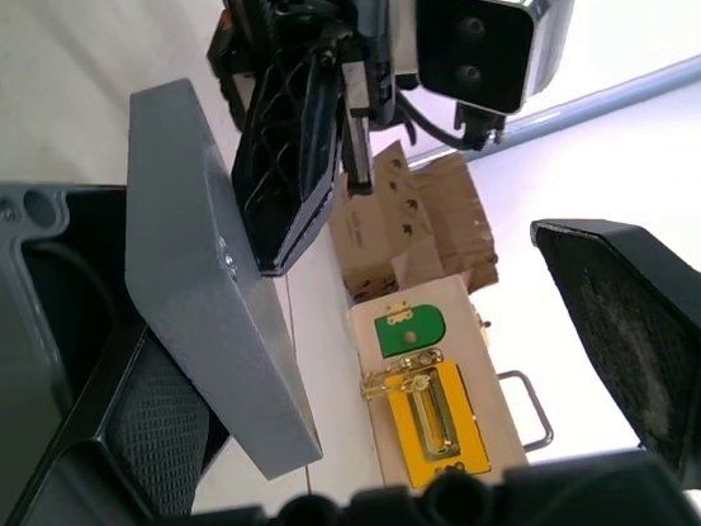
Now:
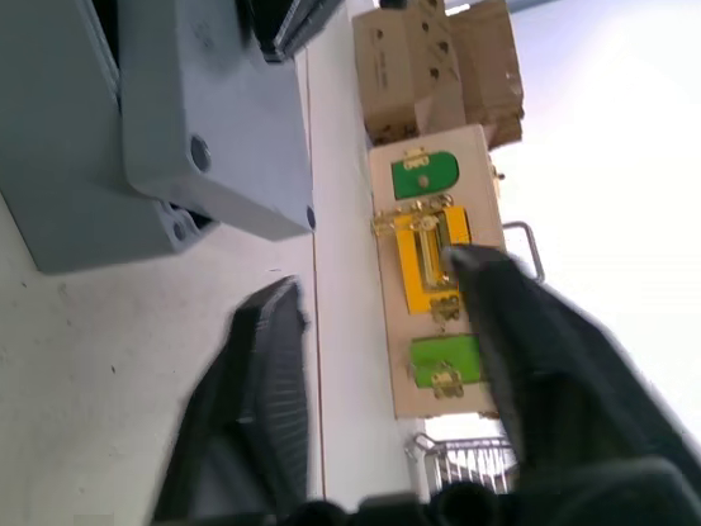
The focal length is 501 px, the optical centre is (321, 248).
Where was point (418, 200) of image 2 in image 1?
[407, 357]
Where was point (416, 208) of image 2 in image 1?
[405, 366]
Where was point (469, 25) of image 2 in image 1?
[432, 180]
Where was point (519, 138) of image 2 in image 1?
[495, 280]
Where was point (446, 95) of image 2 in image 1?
[421, 246]
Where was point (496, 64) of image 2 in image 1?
[463, 213]
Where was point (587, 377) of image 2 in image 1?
on the gripper
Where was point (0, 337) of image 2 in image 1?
out of view
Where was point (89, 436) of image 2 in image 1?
out of view
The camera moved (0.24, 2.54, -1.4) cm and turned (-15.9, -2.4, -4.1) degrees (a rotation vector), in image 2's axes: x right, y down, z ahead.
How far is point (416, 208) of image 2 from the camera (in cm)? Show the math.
Match in image 1: (405, 366)
Lens distortion: small
With the camera's turn undone = (405, 366) rotated by (15.9, 2.4, 4.1) degrees = (421, 232)
Shift in y = 232 - 208 = 24 px
Pixels from centre = 232 - 248 = -16 px
Depth = (focal length · move down - pixels from centre · move ahead) / shift = (501 · 2.54 - (-16) · (-1.4)) / 24 = (1272.54 - 22.4) / 24 = 1250.14 / 24 = 52.1 cm
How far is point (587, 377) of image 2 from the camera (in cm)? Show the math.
Match in image 1: it moves with the camera, so can't triangulate
Depth by eye ≈ 6.2 cm
